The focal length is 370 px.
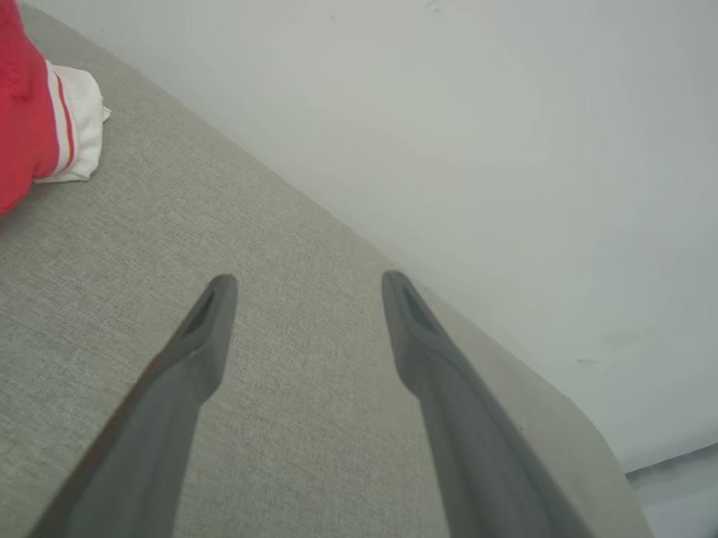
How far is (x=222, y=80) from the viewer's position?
0.55m

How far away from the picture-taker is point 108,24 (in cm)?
51.2

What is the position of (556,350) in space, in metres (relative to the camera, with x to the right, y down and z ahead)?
(0.439, 0.180, 0.853)

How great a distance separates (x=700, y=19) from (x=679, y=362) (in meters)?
0.71

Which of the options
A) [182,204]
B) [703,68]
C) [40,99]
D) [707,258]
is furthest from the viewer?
[707,258]

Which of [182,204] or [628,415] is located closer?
[182,204]

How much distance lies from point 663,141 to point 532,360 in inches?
19.89

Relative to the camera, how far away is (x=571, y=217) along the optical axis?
2.190ft

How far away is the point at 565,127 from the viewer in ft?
1.91

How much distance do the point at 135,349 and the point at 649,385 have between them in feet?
3.62

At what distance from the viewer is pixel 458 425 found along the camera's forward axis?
0.07 m

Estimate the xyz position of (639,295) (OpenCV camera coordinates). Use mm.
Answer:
(554, 52, 758)

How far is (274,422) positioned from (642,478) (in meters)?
1.40

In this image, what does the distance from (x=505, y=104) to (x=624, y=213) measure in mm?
298

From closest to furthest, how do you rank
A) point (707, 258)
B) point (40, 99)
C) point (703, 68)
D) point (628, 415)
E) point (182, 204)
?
point (40, 99), point (182, 204), point (703, 68), point (707, 258), point (628, 415)

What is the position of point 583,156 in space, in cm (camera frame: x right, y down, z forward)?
(36.0, -18.1, 60.5)

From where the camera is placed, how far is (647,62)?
52.5cm

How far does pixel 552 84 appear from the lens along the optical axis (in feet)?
1.79

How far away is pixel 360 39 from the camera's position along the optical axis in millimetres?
519

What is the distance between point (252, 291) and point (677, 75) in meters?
0.67

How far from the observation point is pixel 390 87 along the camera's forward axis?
555 millimetres

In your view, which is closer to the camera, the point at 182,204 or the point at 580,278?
the point at 182,204

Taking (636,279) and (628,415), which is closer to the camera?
(636,279)
